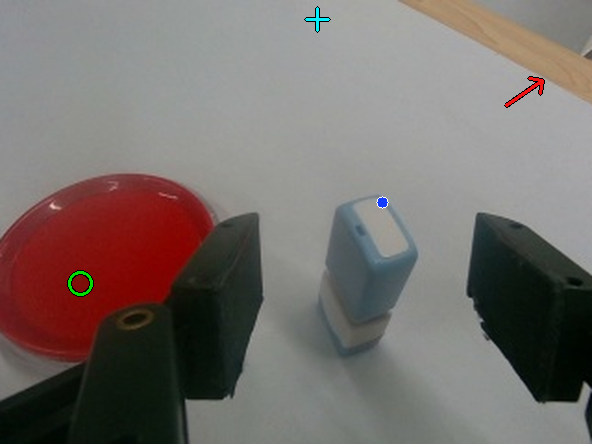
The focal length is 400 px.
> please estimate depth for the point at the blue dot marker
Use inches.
Approximately 4.2 inches.
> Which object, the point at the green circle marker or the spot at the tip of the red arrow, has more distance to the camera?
The spot at the tip of the red arrow.
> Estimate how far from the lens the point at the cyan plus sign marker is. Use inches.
Approximately 11.2 inches.
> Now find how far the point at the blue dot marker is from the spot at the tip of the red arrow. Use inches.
Approximately 8.6 inches.
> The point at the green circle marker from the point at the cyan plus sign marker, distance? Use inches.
Approximately 9.3 inches.
